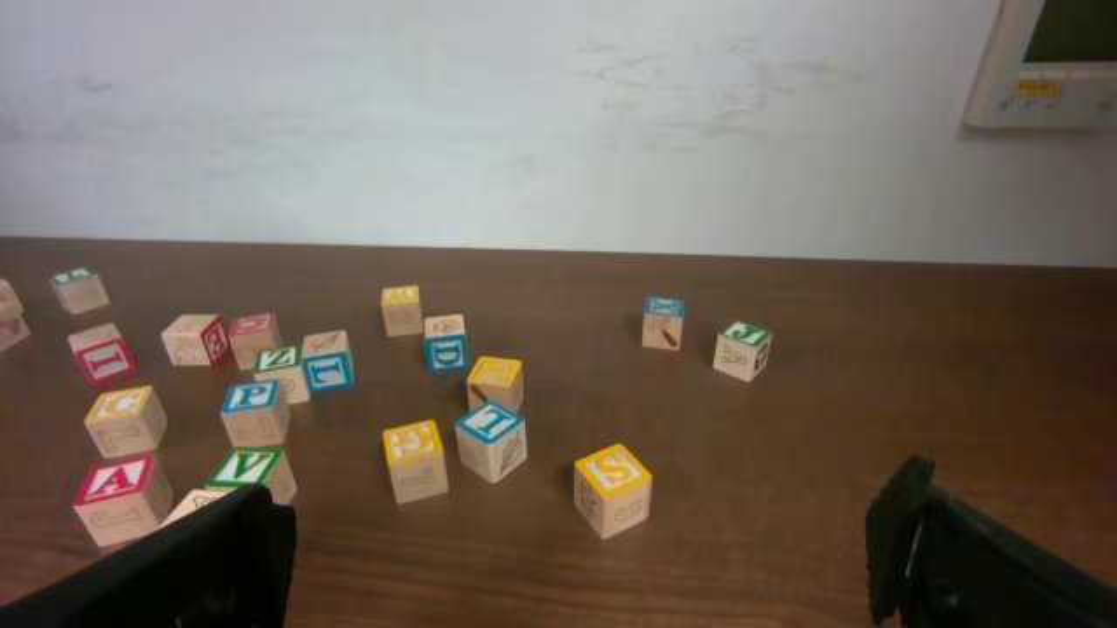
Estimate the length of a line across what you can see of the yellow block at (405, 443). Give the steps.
Physical span ≈ 3.0 cm
Endpoints: (386, 448), (439, 436)
Span in the image = √((439 − 386)² + (448 − 436)²) = 54 px
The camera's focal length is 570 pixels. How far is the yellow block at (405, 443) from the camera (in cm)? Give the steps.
Depth = focal length × physical span ÷ span in the image = 570 × 3.0 ÷ 54 = 31.7 cm
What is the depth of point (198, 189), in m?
0.644
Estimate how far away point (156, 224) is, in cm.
67.1
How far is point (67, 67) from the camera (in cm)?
59.0
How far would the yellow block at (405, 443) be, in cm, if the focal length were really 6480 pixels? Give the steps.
Depth = focal length × physical span ÷ span in the image = 6480 × 3.0 ÷ 54 = 360.0 cm
